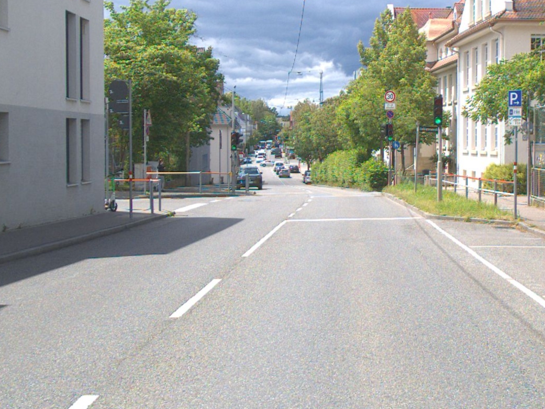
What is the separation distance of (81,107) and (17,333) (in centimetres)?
1732

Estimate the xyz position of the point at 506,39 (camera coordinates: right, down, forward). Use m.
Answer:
(13.28, -8.90, 46.84)

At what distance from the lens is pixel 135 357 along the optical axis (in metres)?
6.97

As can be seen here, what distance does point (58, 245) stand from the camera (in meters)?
17.2

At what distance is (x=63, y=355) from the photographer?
7.24m

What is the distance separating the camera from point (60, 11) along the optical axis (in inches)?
903

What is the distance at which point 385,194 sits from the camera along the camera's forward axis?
39604 mm

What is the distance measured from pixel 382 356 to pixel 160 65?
41973 millimetres

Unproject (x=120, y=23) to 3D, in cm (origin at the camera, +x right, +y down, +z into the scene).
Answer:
(-823, -935, 4626)

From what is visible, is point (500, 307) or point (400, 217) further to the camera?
point (400, 217)

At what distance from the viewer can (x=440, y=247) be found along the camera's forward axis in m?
16.2

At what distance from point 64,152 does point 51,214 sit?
1.81m

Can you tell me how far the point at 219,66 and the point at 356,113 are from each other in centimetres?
2188

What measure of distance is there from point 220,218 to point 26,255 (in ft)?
39.6

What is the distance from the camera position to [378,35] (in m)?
73.9

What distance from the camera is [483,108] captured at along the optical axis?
3606 cm

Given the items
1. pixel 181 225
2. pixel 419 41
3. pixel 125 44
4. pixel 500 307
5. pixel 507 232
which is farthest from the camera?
pixel 419 41

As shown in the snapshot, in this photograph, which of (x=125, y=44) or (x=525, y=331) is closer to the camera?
(x=525, y=331)

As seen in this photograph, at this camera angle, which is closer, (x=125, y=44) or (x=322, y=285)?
(x=322, y=285)

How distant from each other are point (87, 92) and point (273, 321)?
1860 centimetres

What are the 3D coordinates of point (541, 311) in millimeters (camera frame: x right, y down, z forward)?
(2858, 1089, 8886)

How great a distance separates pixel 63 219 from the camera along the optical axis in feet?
76.3

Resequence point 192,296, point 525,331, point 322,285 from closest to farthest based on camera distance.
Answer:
point 525,331 → point 192,296 → point 322,285
